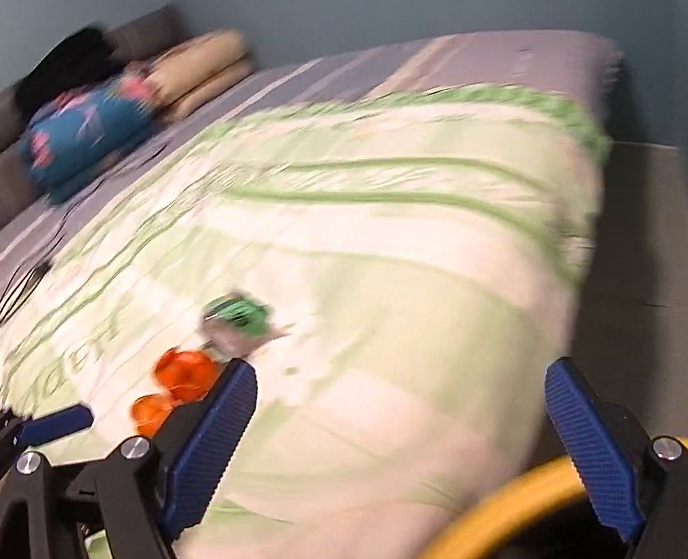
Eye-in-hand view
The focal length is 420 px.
The depth at the spot at column 365, row 431 is 28.1 centimeters.
The depth at the spot at column 367, row 295 is 38.1 centimeters.
The depth at the spot at column 410, row 514 is 24.2 centimeters.
The depth at the spot at column 490, row 216 is 41.2 centimeters.
The depth at the spot at column 506, row 437 is 29.4 centimeters.
The depth at the spot at column 584, row 199 is 48.0 centimeters.
The estimated distance from the spot at column 506, row 437 to the spot at column 490, row 216 is 22.7 centimeters.
